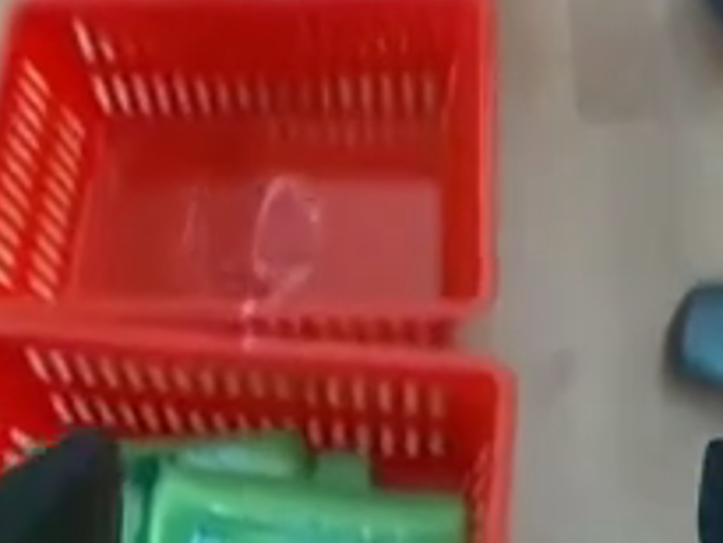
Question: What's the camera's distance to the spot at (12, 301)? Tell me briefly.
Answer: Looking through the camera, the spot at (12, 301) is about 31.0 cm away.

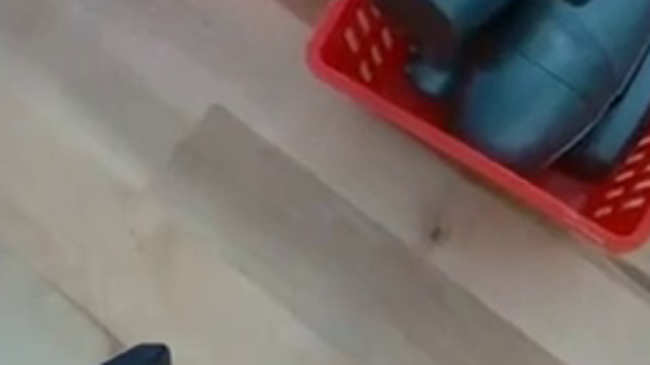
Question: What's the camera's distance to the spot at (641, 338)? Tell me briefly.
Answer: Looking through the camera, the spot at (641, 338) is about 27.4 cm away.

